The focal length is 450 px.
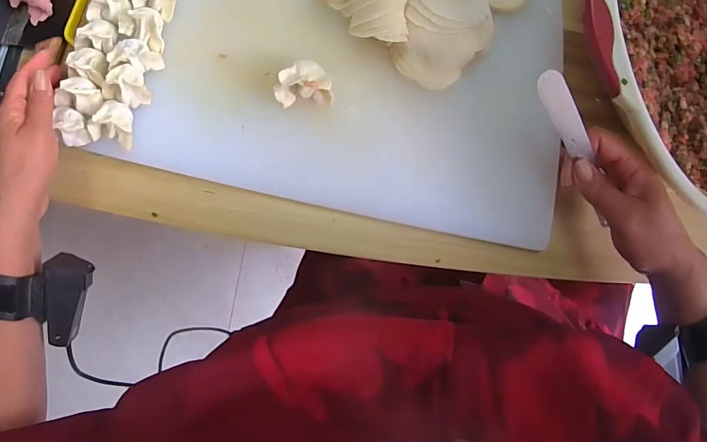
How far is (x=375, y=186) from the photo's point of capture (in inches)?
13.49

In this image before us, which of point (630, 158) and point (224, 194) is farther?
point (224, 194)

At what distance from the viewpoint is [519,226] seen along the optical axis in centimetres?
34.0

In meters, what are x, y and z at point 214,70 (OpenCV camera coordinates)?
(-0.114, -0.124, 0.340)

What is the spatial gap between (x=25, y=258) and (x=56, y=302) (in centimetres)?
4.2

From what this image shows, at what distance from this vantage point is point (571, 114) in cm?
27.4

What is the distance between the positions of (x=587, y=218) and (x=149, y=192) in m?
0.39

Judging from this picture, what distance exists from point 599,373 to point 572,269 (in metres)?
0.16

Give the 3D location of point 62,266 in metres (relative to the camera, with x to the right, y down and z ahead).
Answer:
(-0.211, 0.041, 0.277)

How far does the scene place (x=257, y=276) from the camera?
3.567ft

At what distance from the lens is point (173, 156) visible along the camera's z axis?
13.52 inches

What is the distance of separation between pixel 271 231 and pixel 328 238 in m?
0.05

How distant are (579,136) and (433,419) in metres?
0.21

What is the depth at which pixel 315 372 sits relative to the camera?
233 millimetres

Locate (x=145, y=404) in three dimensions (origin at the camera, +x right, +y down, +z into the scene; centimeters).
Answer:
(-11.7, 11.5, 23.0)

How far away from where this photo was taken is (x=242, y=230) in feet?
1.16

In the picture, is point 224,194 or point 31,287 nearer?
point 31,287

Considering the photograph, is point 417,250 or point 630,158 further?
point 417,250

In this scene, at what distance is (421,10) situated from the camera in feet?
1.05

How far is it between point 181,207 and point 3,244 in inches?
5.95

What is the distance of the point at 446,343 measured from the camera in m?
0.23
